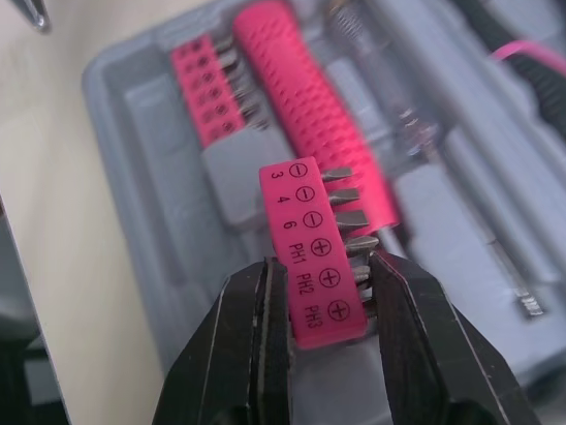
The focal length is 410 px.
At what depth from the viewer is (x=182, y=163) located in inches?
6.11

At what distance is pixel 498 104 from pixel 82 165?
6.36 inches

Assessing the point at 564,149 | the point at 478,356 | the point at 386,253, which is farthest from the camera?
the point at 564,149

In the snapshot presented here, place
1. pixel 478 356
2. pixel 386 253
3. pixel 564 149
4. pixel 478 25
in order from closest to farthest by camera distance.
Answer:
pixel 478 356
pixel 386 253
pixel 564 149
pixel 478 25

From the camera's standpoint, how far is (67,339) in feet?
0.481

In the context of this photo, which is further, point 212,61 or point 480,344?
point 212,61

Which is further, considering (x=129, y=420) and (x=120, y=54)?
(x=120, y=54)

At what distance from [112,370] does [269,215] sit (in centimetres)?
8.7

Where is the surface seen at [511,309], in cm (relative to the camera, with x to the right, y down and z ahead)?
(6.6, 2.8, 11.3)

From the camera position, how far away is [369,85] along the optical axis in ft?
0.492

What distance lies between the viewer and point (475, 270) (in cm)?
11.8

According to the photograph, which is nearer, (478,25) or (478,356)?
(478,356)

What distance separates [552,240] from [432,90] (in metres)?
0.062

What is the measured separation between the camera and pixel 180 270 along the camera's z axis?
13.6 cm

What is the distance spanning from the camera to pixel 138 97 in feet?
0.556

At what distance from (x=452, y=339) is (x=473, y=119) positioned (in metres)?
0.091

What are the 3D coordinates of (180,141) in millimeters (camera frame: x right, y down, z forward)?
(-40, -28, 160)

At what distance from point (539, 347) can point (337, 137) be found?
0.284 ft

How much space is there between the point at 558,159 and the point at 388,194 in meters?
0.053

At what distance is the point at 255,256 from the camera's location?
134 mm

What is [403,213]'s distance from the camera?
4.88 inches

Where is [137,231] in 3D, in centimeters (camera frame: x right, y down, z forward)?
(-4.7, 0.6, 13.2)

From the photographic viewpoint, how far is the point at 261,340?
6.5 centimetres
